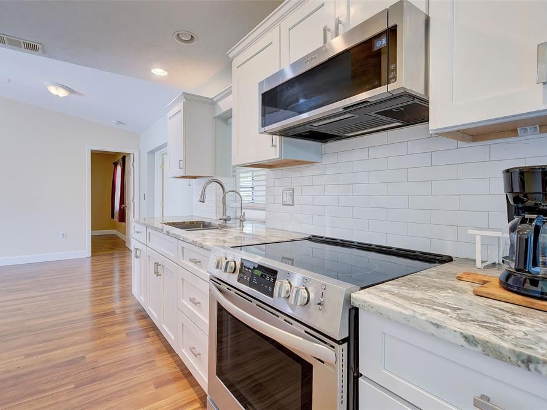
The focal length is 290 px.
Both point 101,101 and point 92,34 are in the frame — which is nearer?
point 92,34

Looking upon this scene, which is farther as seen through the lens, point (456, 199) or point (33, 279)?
point (33, 279)

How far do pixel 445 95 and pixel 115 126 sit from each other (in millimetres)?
5896

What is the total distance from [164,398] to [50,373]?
878mm

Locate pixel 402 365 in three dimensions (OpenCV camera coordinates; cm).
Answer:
(30, 38, 68)

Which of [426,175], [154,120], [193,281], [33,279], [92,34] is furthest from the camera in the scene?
[154,120]

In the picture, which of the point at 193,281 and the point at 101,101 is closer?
the point at 193,281

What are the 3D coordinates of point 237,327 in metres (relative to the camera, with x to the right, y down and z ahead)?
(-0.16, 0.53, 1.23)

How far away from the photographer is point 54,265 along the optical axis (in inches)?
180

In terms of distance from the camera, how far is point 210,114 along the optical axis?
2.85 m

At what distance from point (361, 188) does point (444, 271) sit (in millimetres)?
640

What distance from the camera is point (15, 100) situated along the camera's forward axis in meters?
4.56

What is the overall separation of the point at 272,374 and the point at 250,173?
186cm

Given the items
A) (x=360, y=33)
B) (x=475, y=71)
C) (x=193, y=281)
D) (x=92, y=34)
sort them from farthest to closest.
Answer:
(x=92, y=34), (x=193, y=281), (x=360, y=33), (x=475, y=71)

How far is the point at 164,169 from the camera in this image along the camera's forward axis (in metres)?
5.35

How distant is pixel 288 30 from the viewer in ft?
5.02

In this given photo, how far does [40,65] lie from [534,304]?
4546 millimetres

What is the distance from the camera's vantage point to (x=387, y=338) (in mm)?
712

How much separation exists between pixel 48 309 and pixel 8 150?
3.30 metres

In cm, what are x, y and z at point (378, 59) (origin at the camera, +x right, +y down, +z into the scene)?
(36, -51, 101)

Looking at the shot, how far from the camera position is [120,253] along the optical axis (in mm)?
5531

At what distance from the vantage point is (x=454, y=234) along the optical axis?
3.89 ft

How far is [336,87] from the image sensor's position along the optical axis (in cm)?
115
